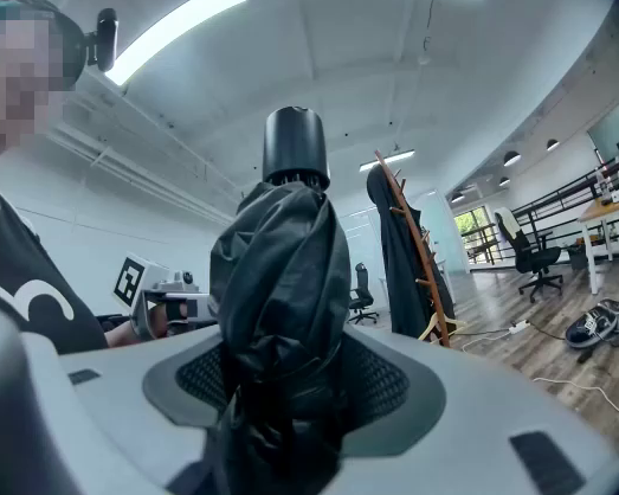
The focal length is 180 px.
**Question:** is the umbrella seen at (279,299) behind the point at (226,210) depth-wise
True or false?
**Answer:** False.

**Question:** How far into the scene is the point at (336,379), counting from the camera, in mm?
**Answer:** Close to 96 mm.

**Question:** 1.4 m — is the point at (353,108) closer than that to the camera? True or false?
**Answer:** False.

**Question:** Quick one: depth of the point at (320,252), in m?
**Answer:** 0.092 m.

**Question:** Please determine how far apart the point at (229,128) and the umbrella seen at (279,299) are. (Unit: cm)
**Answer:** My estimate is 347.5 cm.

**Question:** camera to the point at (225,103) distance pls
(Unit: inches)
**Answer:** 81.8 in.

